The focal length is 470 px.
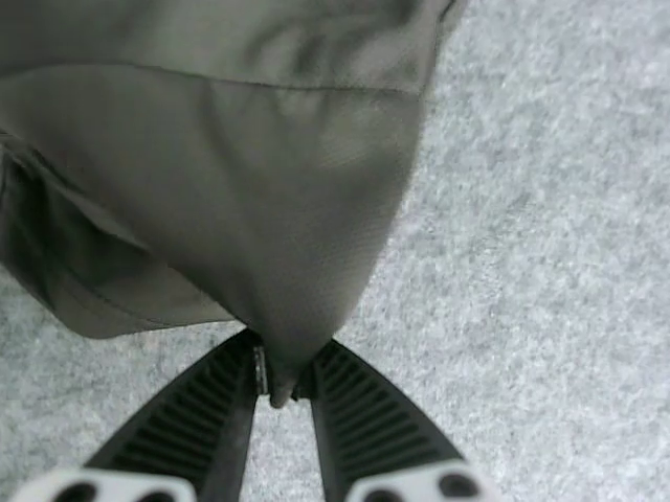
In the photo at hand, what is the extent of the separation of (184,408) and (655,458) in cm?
18.4

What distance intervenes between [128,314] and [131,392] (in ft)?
0.117

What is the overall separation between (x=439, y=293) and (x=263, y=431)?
0.270 feet

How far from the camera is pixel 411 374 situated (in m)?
0.176

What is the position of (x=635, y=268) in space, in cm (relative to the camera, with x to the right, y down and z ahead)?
(11.2, 0.8, 17.5)

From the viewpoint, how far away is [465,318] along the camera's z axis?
174 mm

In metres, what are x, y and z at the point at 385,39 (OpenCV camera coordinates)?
(0.018, -0.065, 0.151)

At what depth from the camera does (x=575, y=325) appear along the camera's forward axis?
176 mm

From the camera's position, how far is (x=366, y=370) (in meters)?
0.106

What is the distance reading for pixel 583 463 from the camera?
7.14 inches

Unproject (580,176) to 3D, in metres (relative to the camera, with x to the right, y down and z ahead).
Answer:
(0.090, -0.025, 0.170)

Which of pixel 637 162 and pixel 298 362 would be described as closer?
pixel 298 362

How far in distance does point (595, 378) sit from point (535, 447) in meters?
0.034

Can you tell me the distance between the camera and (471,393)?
0.177 meters

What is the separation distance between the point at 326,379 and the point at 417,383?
0.081m

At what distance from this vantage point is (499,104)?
167mm

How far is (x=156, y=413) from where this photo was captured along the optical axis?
0.294ft

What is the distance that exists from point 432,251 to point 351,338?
0.043 metres

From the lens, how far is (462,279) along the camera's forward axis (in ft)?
0.567
